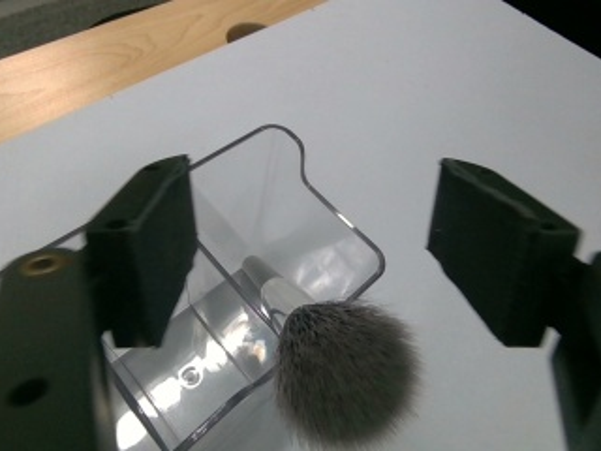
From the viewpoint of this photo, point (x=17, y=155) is 23.4 centimeters away.
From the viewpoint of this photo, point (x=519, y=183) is 29.0 centimeters away.
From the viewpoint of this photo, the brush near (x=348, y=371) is 7.1 centimeters away.
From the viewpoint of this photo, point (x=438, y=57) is 35.7 centimeters away.
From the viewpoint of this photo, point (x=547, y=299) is 8.3 centimeters away.
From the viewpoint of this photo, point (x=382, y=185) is 26.8 centimeters away.
